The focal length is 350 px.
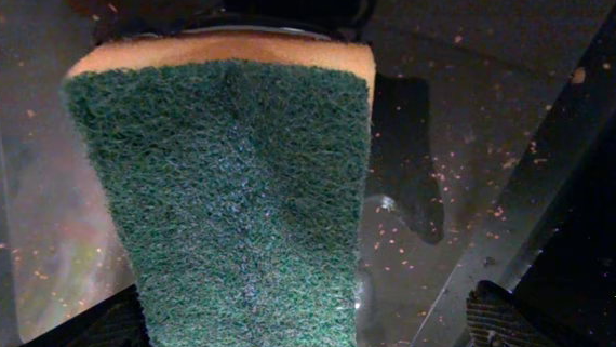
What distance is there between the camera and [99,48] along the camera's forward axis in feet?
0.209

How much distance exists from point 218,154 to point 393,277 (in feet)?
0.258

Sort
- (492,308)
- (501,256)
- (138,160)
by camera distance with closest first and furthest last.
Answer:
(138,160), (492,308), (501,256)

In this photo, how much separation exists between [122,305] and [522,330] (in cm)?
8.5

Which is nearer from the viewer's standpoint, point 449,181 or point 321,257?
point 321,257

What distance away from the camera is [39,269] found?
0.352ft

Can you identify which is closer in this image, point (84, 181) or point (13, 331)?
point (84, 181)

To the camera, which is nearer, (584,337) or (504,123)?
(584,337)

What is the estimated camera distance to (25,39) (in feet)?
0.255

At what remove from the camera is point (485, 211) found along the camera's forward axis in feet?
0.343

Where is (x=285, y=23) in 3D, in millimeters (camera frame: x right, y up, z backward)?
(-5, 33, -78)

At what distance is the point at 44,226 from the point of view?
0.329ft

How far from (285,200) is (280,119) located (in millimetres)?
17

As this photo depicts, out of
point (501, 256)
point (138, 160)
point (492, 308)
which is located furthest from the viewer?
point (501, 256)

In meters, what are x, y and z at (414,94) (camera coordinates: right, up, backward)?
(0.027, 0.020, -0.087)

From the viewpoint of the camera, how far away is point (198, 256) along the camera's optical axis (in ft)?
0.240

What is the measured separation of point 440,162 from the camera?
9.6 centimetres

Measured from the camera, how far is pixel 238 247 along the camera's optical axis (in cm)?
7.4

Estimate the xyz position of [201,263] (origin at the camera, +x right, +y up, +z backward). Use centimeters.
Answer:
(-2.2, -1.9, -7.4)

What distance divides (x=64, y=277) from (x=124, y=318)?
4.7cm

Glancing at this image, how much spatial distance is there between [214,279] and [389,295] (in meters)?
0.068

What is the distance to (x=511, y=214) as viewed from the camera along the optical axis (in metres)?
0.105

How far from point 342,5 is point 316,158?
3.8 centimetres
